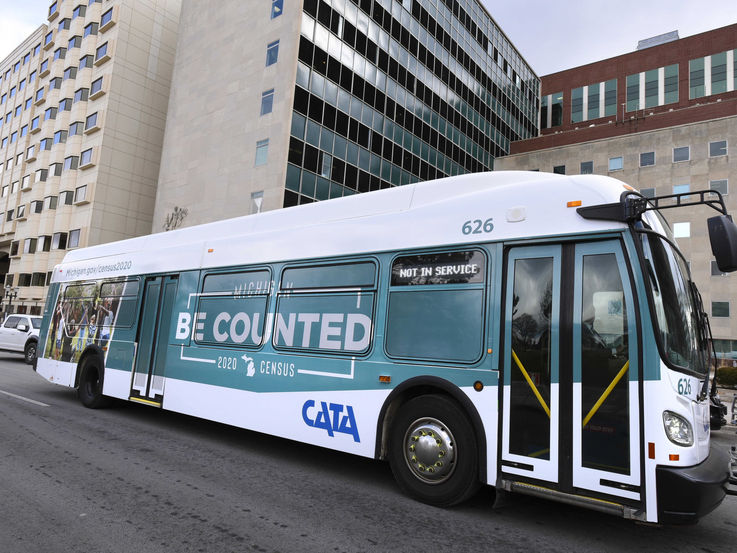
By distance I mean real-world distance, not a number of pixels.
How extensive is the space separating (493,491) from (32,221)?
56.6 meters

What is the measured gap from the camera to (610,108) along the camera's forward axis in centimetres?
5136

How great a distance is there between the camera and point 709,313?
32092 millimetres

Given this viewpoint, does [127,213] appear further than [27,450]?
Yes

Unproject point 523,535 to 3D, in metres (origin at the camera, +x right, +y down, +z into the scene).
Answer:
(1.32, 2.20, 4.06)

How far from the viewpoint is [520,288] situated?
444 cm

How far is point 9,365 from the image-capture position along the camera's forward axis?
18224 millimetres

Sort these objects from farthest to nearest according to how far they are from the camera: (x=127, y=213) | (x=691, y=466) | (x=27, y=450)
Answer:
(x=127, y=213), (x=27, y=450), (x=691, y=466)

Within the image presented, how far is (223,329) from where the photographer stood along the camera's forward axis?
7.23m

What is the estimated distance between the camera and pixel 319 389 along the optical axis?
18.8 ft

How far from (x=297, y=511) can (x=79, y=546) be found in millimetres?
1710

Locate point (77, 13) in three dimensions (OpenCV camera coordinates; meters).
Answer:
(-29.41, -26.60, 48.99)

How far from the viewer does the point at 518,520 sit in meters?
4.46

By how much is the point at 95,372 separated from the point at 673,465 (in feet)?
32.9

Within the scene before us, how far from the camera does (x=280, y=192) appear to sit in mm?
26819

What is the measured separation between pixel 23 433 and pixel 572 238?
7959 millimetres

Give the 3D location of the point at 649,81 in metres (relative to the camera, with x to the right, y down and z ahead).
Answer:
(29.20, -20.20, 49.25)

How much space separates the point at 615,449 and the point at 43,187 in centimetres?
5810

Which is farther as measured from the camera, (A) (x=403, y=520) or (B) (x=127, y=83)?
(B) (x=127, y=83)

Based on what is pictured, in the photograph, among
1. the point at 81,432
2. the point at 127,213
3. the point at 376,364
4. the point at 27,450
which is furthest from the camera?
the point at 127,213

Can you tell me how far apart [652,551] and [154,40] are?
53260 millimetres

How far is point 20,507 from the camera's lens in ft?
14.1
